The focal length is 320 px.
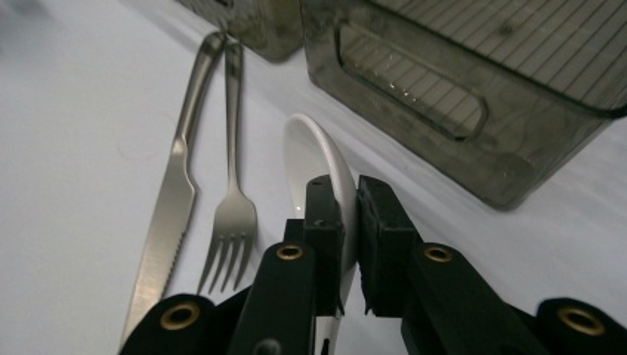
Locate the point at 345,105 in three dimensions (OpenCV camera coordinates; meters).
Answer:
(0.021, -0.046, 0.205)

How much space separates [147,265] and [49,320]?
5.1 centimetres

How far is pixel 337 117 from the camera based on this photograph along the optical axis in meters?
0.201

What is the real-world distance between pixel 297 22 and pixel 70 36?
207mm

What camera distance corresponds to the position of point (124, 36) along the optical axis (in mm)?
267

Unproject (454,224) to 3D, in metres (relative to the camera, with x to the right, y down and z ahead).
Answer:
(0.070, 0.023, 0.160)

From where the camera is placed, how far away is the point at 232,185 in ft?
0.600

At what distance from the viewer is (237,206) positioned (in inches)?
6.95

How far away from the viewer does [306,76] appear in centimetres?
22.2

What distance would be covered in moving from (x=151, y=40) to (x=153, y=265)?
190mm

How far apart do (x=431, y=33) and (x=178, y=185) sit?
0.152m

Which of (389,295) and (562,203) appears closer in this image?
(389,295)

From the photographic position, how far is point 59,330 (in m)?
0.153

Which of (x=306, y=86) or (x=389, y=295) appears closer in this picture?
(x=389, y=295)

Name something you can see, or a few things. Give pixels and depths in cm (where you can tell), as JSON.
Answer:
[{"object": "fork", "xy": [232, 200], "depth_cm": 17.9}, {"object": "knife", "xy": [166, 215], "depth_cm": 17.8}, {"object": "white spoon", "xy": [318, 167]}]

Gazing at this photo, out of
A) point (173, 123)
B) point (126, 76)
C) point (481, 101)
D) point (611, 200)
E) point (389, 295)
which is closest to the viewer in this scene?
point (389, 295)

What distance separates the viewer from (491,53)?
0.710 ft

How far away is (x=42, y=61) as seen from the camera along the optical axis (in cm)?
26.0
